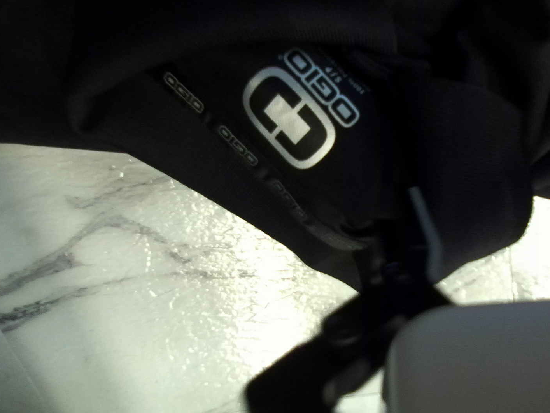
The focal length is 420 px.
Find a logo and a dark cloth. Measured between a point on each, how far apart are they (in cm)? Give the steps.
Logo: pixel (288, 115), depth ≈ 15.3 cm
Dark cloth: pixel (536, 86), depth ≈ 15.8 cm
Difference across the image ≈ 9.4 cm
Depth difference = 15.8 − 15.3 = 0.5 cm
Total distance = √(difference across the image² + depth difference²) = √(9.4² + 0.5²) = 9.4 cm
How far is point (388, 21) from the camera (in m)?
0.145
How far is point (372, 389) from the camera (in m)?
0.267
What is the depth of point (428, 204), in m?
0.147
